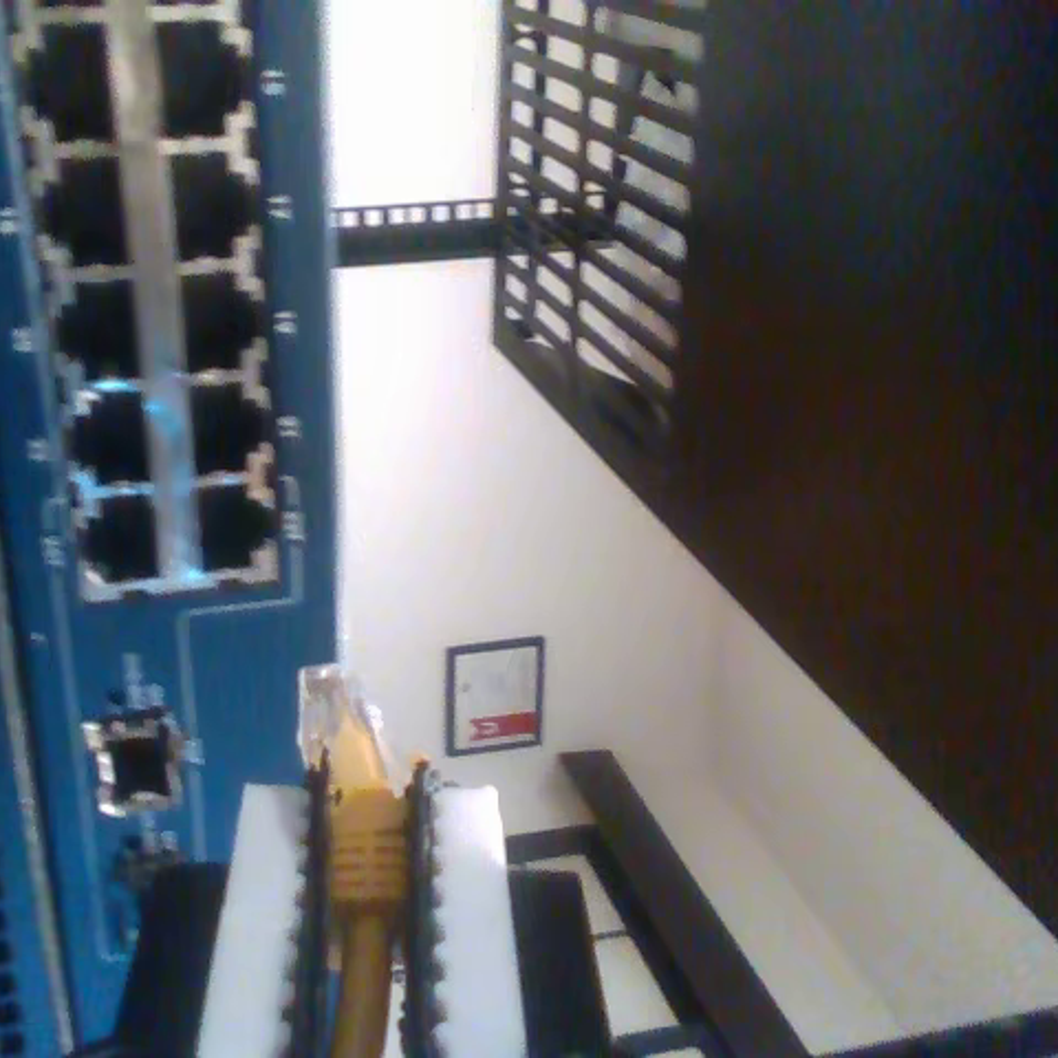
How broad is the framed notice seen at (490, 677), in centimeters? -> Best guess: 29.4 centimeters.
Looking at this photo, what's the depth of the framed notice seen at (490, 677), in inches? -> The framed notice seen at (490, 677) sits about 154.2 inches away.
